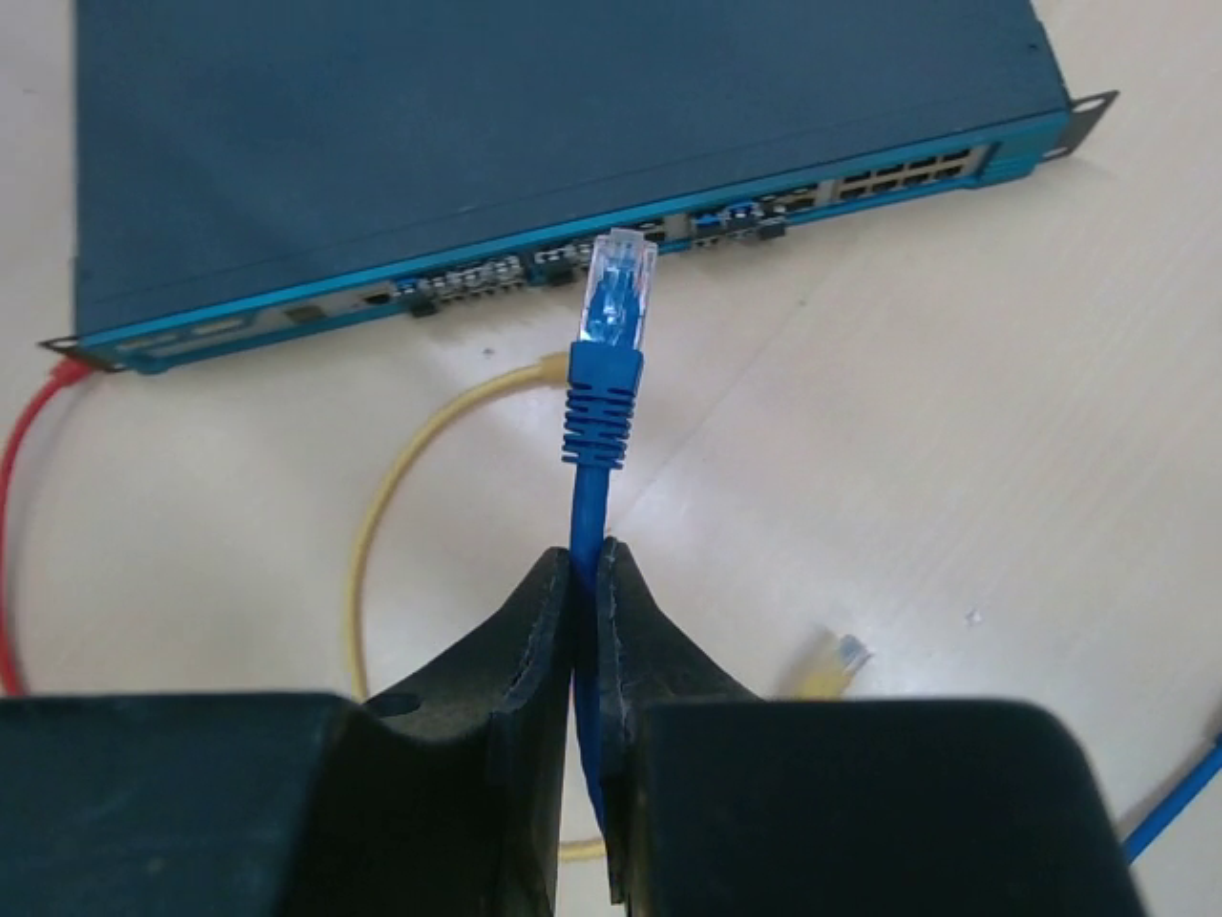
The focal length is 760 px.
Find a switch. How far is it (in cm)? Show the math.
Pixel: (480, 134)
Edges: (75, 187), (978, 187)
Size in the image = 978 - 75 = 903 px
True size ~ 42.4 cm
Depth = focal length * true size / size in the image = 760 * 42.4 / 903 = 35.7 cm
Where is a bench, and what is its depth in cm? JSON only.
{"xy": [993, 423], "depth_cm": 32.0}
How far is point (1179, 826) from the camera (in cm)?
28.0
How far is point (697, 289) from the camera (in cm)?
34.9
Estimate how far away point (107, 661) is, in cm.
35.0
